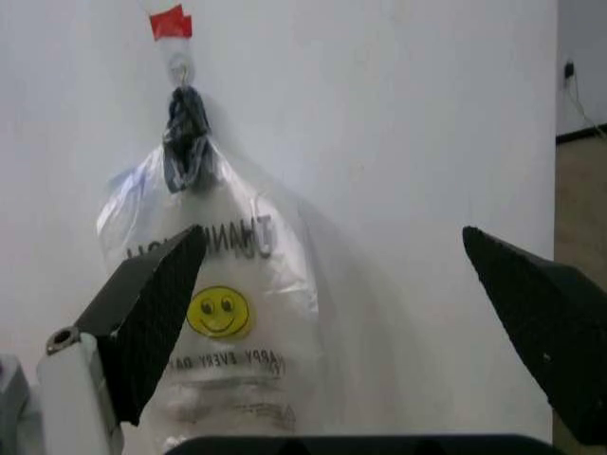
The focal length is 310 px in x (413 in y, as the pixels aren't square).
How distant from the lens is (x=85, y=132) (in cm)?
47.4

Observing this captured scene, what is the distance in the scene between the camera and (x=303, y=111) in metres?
0.442

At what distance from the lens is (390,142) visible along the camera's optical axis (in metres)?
0.441

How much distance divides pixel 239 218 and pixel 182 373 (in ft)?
0.718

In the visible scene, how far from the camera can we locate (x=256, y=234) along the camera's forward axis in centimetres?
41.8

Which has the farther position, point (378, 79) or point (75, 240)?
point (75, 240)

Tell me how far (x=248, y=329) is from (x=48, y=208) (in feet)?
1.215

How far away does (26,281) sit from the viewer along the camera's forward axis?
540mm

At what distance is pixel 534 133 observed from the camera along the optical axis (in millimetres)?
424

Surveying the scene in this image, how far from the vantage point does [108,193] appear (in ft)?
1.610

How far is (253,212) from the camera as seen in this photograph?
0.418 metres

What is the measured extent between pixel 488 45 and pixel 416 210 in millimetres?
188

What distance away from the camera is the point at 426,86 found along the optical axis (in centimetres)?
42.2

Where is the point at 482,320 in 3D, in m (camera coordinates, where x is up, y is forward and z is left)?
(-0.107, 0.487, -0.288)

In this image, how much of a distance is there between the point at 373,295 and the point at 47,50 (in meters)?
0.566

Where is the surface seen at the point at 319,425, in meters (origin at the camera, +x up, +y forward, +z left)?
(-0.210, 0.443, -0.026)

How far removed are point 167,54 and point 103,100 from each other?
0.115 metres

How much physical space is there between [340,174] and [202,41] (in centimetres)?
24.3

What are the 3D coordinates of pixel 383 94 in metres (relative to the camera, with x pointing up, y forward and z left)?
(0.143, 0.429, -0.115)

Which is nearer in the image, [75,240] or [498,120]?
[498,120]
